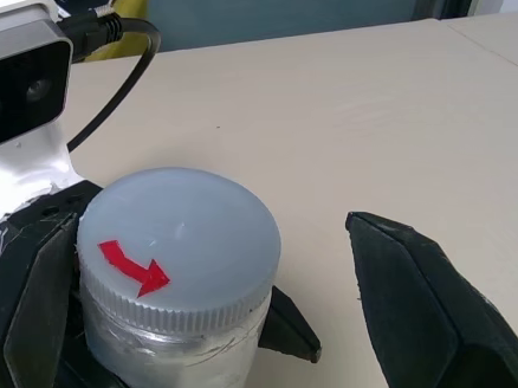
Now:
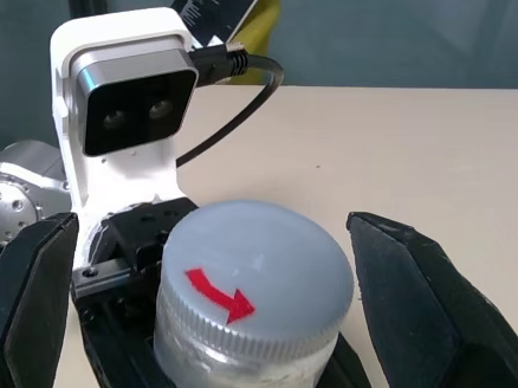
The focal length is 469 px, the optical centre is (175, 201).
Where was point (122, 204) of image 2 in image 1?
[18, 201]
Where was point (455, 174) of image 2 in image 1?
[344, 112]
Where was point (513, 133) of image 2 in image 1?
[387, 66]
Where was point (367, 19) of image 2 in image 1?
out of view
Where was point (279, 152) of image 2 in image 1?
[177, 118]
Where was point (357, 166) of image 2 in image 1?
[255, 120]
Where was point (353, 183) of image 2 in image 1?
[253, 138]
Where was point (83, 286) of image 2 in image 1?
out of view
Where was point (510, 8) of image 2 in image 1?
out of view
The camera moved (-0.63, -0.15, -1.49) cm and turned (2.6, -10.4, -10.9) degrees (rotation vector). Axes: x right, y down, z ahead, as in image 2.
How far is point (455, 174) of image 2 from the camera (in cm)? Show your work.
Same point in image 1: (344, 112)
Lens distortion: small
Without the rotation = (344, 112) rotated by (-2.6, 10.4, 10.9) degrees = (460, 172)
Parallax in x = 460 − 455 = 5 px, too small to triangulate
Estimated depth ≈ 45.2 cm
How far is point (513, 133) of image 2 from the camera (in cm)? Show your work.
Same point in image 1: (387, 66)
Lens distortion: small
Without the rotation = (387, 66) rotated by (-2.6, 10.4, 10.9) degrees = (520, 130)
Parallax in x = 520 − 513 = 7 px, too small to triangulate
Estimated depth ≈ 51.8 cm
